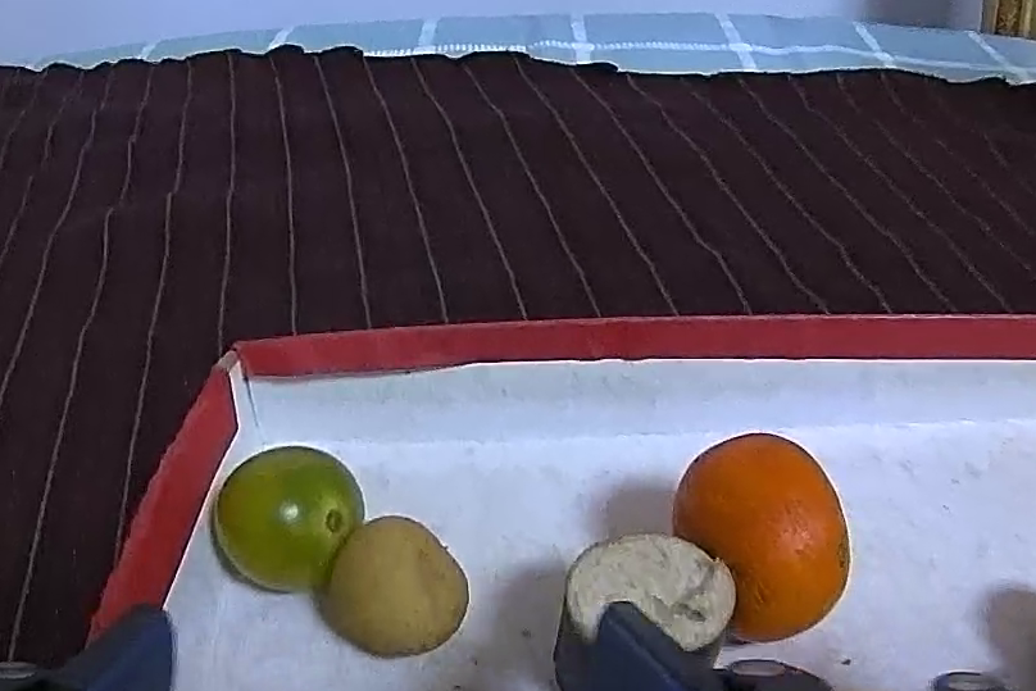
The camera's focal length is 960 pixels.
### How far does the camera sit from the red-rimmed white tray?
~22.7 centimetres.

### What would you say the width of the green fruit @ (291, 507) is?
~3.0 centimetres.

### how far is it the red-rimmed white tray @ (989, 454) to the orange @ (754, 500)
~10.4 centimetres.

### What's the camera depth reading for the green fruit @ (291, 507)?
~20.7 centimetres.

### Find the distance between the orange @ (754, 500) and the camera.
~18.1 centimetres.

